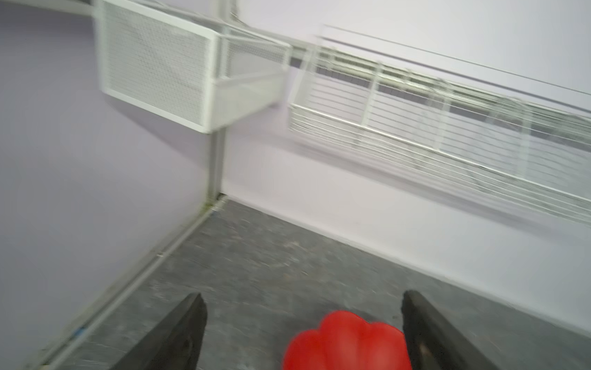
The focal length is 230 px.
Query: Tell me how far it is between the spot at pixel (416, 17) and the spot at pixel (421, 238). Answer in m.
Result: 0.446
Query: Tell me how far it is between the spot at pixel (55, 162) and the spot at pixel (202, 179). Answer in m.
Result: 0.320
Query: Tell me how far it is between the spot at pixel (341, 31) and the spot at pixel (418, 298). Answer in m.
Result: 0.481
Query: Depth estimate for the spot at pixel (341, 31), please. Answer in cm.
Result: 44.5
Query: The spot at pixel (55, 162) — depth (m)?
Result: 0.284
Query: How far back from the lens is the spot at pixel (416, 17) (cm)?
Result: 40.8
